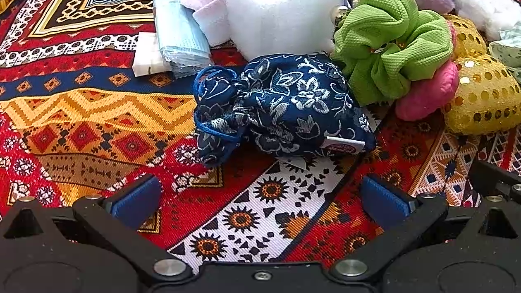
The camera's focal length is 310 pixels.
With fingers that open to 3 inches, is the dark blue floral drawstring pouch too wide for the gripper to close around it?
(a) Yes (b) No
b
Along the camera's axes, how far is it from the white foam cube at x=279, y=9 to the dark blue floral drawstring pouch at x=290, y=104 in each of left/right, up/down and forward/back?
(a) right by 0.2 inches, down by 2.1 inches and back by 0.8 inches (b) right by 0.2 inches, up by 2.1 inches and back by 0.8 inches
a
